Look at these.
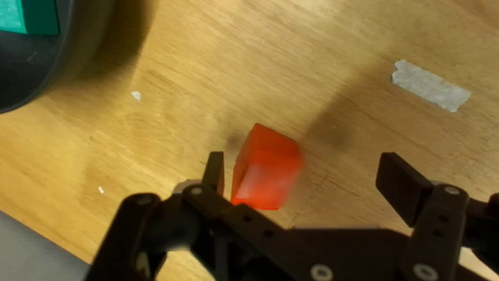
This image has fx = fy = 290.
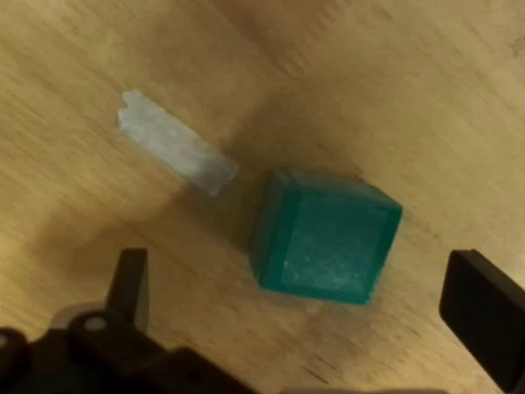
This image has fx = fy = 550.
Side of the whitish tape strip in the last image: left.
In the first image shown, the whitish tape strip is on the right.
